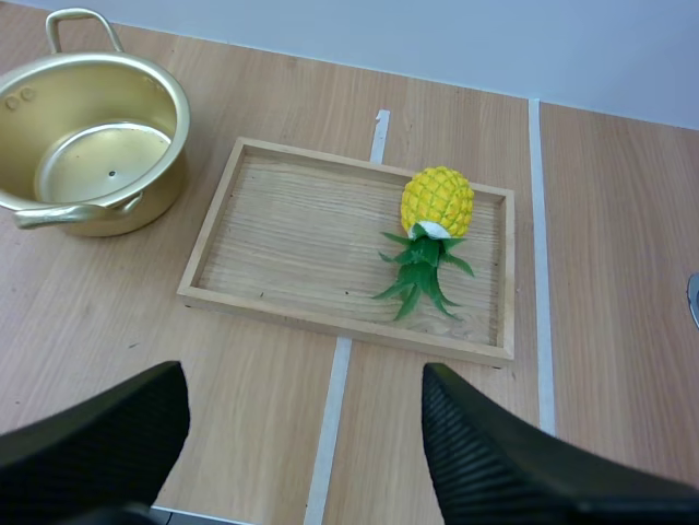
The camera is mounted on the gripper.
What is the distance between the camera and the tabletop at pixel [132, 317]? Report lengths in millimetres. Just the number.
334

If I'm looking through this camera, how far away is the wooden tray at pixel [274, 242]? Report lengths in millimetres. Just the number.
362

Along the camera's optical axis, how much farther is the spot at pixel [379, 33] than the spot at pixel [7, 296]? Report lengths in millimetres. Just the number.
101

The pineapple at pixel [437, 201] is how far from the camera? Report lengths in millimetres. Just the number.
326

